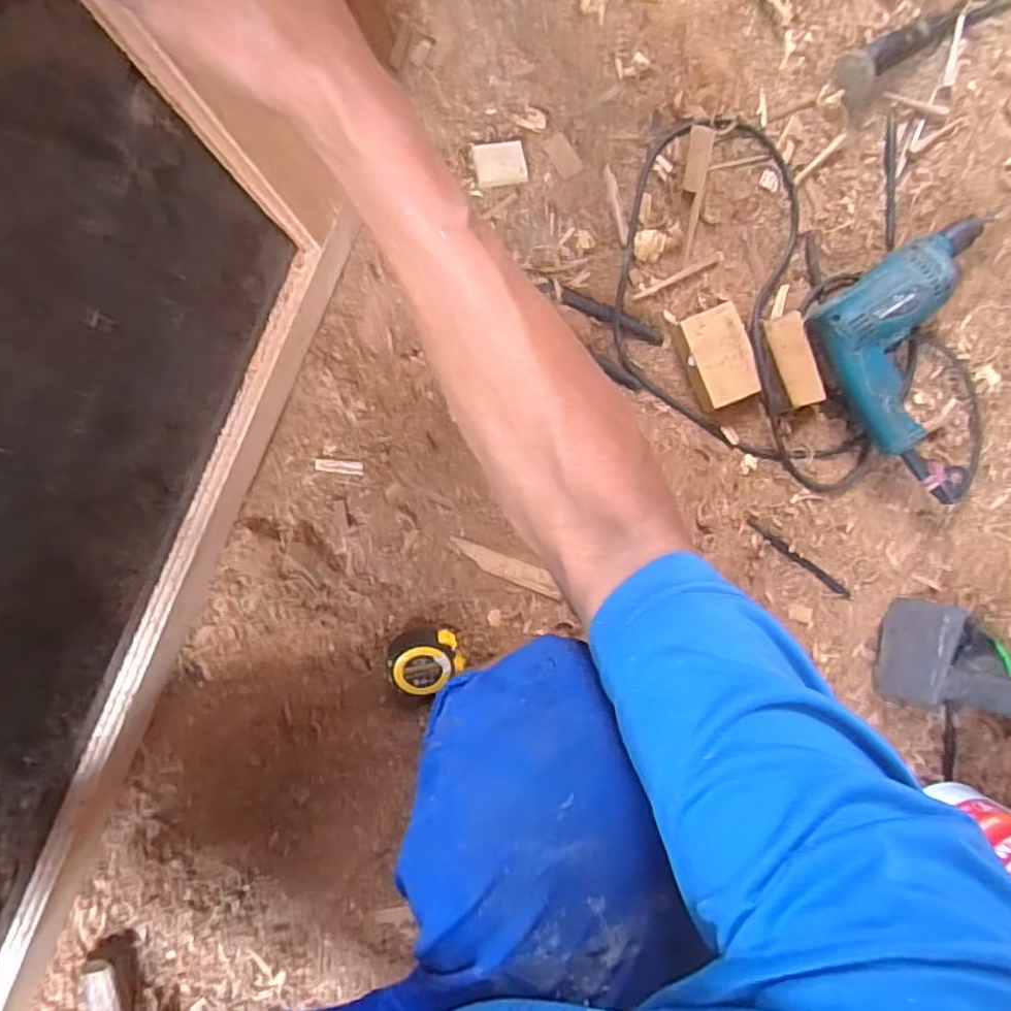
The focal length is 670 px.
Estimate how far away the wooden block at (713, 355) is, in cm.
69.8
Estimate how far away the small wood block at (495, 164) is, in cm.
66.5
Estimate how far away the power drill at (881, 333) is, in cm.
71.1
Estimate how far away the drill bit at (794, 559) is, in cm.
72.0
